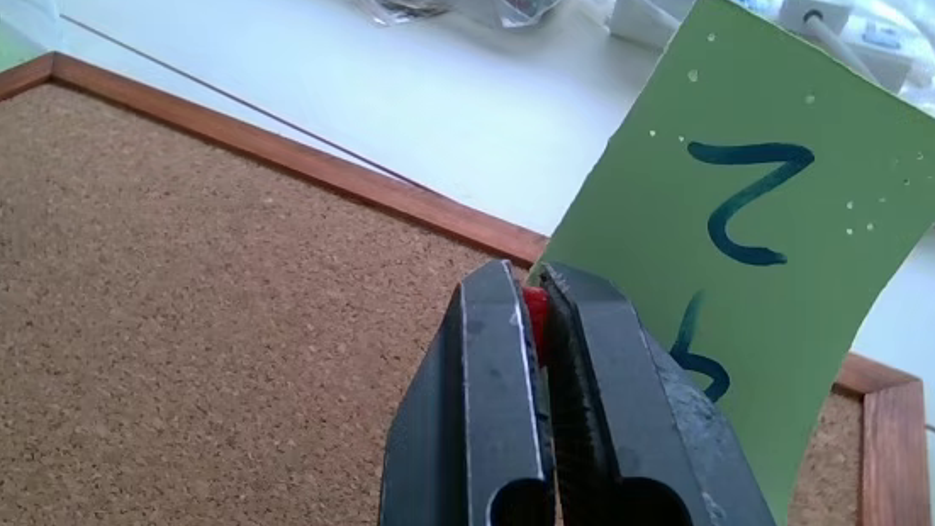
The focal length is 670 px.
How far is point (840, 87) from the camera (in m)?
0.104
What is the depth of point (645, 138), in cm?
11.1
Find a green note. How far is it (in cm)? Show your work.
Pixel: (764, 187)
Edge pixels: (597, 164), (860, 323)
Apparent size = sqrt((860 - 597)^2 + (323 - 164)^2) = 307 px
True size ≈ 4.9 cm
Distance from the camera = focal length * true size / apparent size = 670 * 4.9 / 307 = 10.7 cm
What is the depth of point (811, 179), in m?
0.106
